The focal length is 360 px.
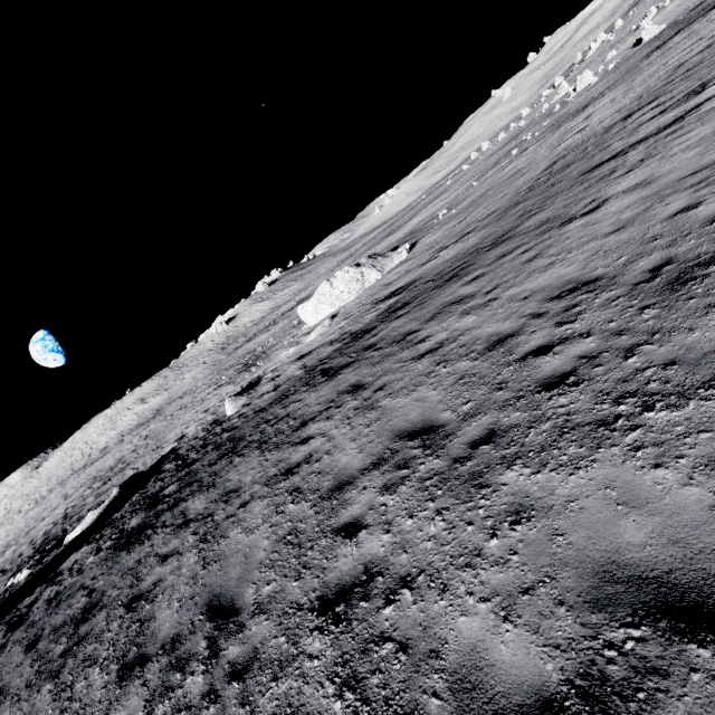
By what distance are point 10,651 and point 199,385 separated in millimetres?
39654

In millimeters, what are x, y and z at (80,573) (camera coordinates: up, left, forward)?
(-6878, 8798, 11375)

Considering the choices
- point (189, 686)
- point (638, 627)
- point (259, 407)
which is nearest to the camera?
point (638, 627)

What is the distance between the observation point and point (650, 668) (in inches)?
88.0

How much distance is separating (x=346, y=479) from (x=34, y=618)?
11369 millimetres

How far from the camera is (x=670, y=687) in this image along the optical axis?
83.6 inches

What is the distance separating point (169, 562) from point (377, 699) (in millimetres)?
6838

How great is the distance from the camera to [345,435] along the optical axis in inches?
313

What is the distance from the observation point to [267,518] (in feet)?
22.9

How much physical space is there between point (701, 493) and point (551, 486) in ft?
3.81

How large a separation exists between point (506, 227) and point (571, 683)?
48.1 ft

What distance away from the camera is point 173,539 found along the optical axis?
29.7ft

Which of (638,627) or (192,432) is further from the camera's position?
(192,432)

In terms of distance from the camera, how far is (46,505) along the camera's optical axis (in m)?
48.6

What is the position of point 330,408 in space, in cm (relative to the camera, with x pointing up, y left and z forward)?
(-142, 76, 998)

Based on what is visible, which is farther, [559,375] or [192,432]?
[192,432]

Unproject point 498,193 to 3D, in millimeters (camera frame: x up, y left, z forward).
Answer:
(10007, -8641, 21859)

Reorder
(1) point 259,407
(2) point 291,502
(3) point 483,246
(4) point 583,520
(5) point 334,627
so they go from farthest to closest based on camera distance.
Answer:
(1) point 259,407 > (3) point 483,246 > (2) point 291,502 > (5) point 334,627 > (4) point 583,520

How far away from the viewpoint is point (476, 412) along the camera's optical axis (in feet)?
18.5

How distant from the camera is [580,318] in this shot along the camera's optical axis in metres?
5.95

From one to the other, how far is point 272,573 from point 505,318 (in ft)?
21.4

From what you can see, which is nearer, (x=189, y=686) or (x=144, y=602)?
(x=189, y=686)

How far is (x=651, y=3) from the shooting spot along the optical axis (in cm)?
4759
